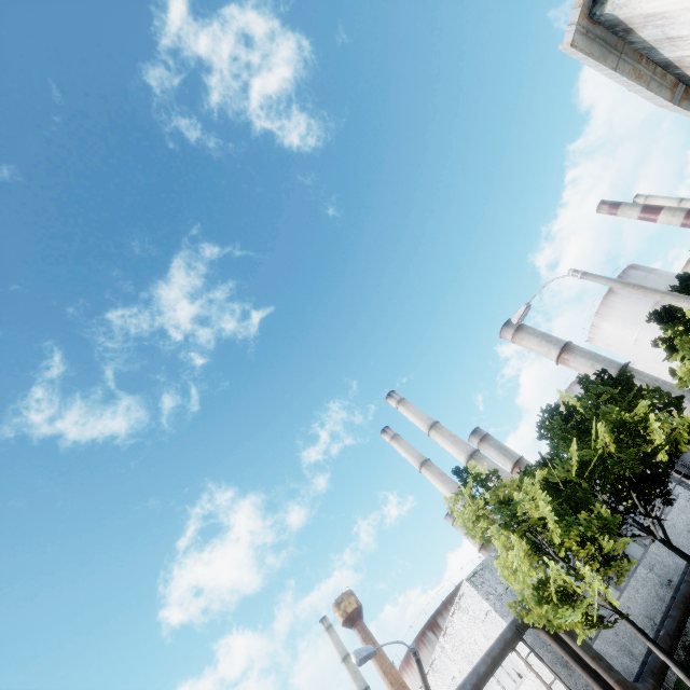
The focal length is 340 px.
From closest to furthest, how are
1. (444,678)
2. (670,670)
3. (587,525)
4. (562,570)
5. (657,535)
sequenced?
(562,570), (587,525), (657,535), (670,670), (444,678)

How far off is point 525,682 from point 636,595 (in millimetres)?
7500

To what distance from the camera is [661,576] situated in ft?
62.7

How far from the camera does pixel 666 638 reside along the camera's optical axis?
14.7 metres

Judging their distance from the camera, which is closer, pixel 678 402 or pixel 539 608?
pixel 539 608

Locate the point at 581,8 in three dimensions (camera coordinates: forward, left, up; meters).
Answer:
(7.99, -5.48, 7.80)

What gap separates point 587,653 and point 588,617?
2.94 meters

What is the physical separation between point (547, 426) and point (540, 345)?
218ft

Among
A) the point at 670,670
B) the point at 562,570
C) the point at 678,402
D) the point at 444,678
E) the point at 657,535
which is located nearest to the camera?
the point at 562,570

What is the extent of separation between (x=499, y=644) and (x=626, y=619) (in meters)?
4.95

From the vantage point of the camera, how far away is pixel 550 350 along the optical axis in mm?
77188

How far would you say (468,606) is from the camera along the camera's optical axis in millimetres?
18578

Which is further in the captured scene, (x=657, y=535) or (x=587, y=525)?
(x=657, y=535)

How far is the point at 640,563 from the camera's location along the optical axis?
64.6ft

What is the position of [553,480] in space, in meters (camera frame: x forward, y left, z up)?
(15.01, -9.08, -5.89)

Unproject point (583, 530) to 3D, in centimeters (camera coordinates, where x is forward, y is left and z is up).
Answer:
(1327, -919, -716)

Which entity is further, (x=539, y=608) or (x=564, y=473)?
(x=564, y=473)

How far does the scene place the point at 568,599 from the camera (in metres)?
12.0

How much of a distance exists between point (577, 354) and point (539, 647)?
234 ft

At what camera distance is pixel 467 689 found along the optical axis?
12805 mm

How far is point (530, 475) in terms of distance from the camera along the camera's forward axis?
16219 millimetres

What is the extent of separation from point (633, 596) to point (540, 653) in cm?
673

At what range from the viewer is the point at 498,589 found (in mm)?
17969
